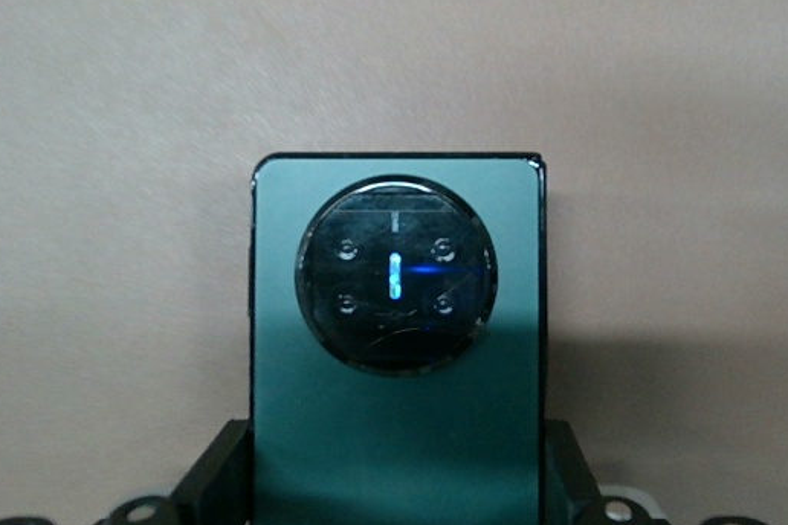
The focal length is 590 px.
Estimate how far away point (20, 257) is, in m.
0.171
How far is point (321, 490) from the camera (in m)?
0.135
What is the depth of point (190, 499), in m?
0.118
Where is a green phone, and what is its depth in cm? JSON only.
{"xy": [396, 266], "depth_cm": 13.3}
